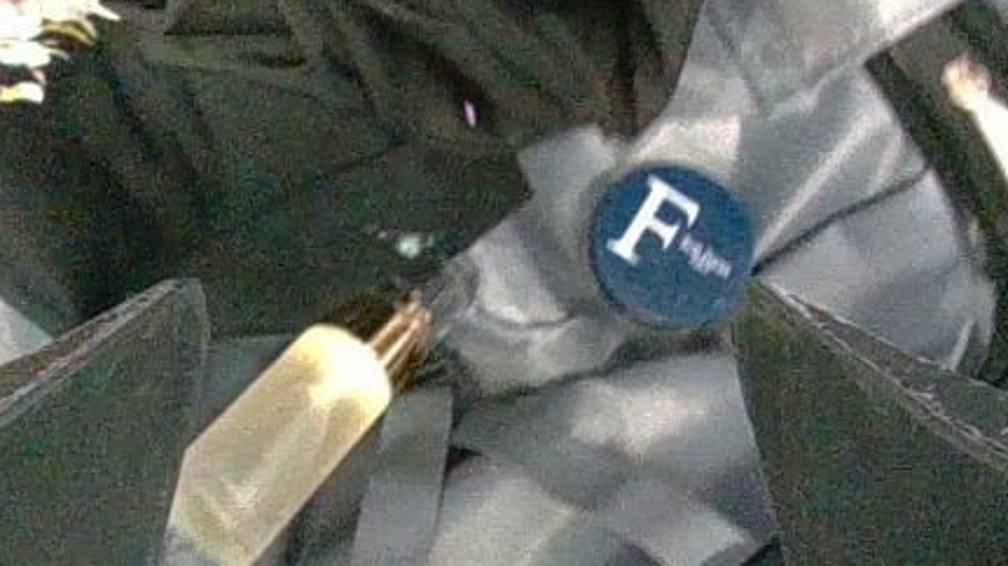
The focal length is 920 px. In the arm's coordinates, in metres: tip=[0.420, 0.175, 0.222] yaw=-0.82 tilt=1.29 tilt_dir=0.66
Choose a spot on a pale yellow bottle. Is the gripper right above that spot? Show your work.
Pale yellow bottle: at (284, 436)
Going straight down, the gripper lands at: (325, 414)
Gap right in the picture ~ -0.012 m
Gap up in the picture ~ -0.008 m
Picture right, in the arm's axes = (cos(yaw), sin(yaw)) = (cos(-0.82), sin(-0.82)) = (0.682, -0.731)
Picture up, in the arm's axes = (-sin(yaw), cos(yaw)) = (0.731, 0.682)
Move = gap right * picture right + gap up * picture up = -0.012 * (0.682, -0.731) + (-0.008) * (0.731, 0.682) = (-0.014, 0.003) m
Goal = tip + move = (0.420, 0.175) + (-0.014, 0.003) = (0.406, 0.178) m
Length of the move = sqrt((-0.014)**2 + 0.003**2) = 0.014 m
Lined up (within 0.02 m)? 0.014 < 0.02, so yes
